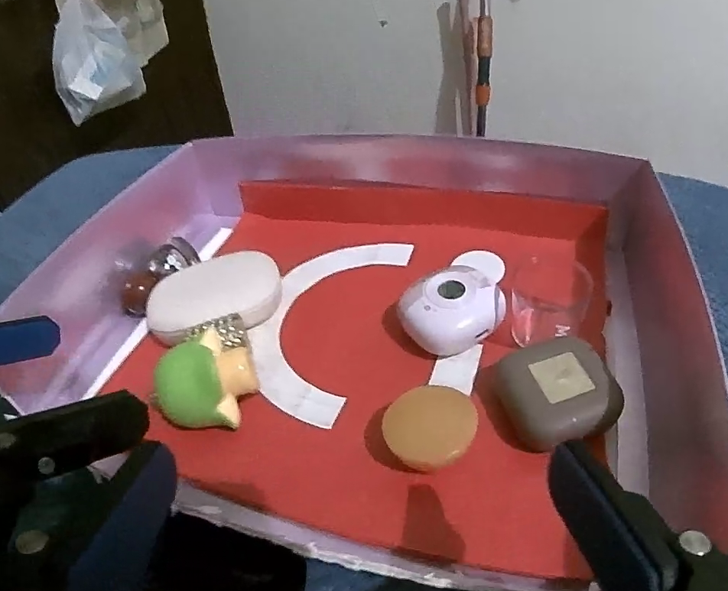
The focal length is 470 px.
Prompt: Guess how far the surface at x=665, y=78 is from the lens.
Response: 879 millimetres.

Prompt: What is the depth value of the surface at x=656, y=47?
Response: 840 millimetres.

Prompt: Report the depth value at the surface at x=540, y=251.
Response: 268 millimetres.

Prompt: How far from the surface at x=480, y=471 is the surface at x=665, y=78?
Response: 1154 millimetres.

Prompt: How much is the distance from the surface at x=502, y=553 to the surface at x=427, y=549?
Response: 28 millimetres.

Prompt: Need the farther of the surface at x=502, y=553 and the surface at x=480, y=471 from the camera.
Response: The surface at x=480, y=471.

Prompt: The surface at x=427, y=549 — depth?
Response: 152 millimetres.

